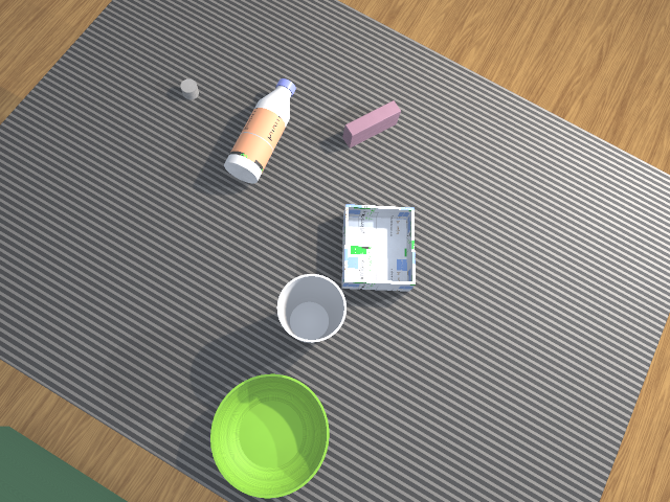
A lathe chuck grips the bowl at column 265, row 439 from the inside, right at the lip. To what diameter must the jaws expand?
about 14.9 cm
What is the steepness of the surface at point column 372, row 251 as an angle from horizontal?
about 0°
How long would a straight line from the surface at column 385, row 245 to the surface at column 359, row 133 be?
about 18.2 cm
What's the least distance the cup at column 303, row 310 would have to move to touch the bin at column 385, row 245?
about 3.3 cm
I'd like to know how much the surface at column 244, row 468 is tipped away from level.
about 38°
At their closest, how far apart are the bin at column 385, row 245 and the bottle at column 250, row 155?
about 14.0 cm
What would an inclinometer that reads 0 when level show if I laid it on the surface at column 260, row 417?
about 0°
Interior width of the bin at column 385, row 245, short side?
about 9.5 cm
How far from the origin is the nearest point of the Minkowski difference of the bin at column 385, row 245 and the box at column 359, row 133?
about 11.6 cm
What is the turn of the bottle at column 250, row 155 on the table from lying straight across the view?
about 67°
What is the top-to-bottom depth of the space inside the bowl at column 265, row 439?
about 3.8 cm
